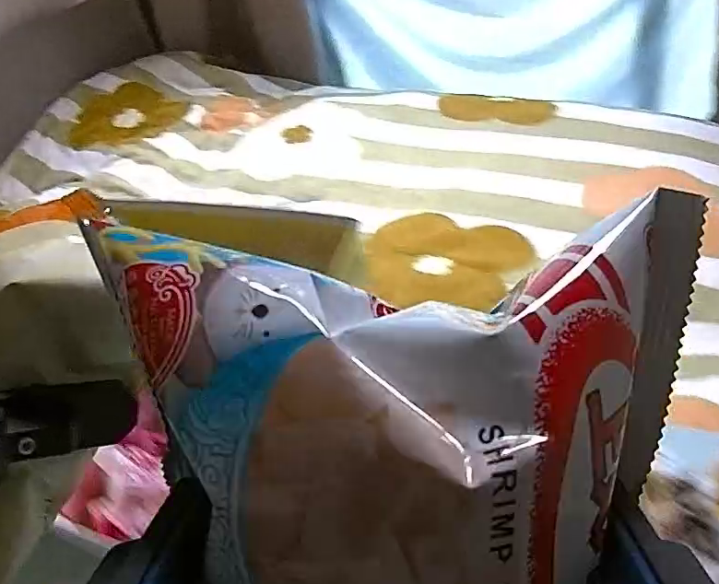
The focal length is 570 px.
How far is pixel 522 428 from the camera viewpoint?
0.08 m

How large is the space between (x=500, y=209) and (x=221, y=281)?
33.35 inches

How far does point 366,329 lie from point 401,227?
2.685ft

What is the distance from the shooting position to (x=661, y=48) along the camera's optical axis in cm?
120.2

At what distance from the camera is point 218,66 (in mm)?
1471

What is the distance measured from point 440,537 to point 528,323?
3.6 cm

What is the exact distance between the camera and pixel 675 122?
1.03m

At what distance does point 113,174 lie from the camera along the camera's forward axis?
3.598 ft

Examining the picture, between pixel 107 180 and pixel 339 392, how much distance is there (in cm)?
115.1

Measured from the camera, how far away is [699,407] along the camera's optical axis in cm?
52.4

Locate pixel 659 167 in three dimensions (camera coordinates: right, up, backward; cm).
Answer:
(54.4, 24.0, -92.1)

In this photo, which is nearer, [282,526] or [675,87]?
[282,526]

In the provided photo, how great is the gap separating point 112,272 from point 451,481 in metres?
0.07

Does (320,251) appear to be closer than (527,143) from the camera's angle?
Yes

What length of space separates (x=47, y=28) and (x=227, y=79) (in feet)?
1.75

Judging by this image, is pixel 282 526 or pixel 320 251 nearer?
pixel 282 526

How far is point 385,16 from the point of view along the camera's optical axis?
1421 millimetres

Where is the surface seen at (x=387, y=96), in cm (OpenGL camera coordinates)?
(6.0, 45.1, -125.2)

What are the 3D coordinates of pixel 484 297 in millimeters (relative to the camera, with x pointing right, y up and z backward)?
(168, -7, -756)

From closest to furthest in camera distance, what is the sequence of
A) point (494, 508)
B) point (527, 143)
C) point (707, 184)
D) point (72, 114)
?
point (494, 508)
point (707, 184)
point (527, 143)
point (72, 114)

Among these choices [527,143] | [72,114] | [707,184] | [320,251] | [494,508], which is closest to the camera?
[494,508]

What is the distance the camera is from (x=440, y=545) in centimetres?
8.0

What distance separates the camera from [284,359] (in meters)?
0.09
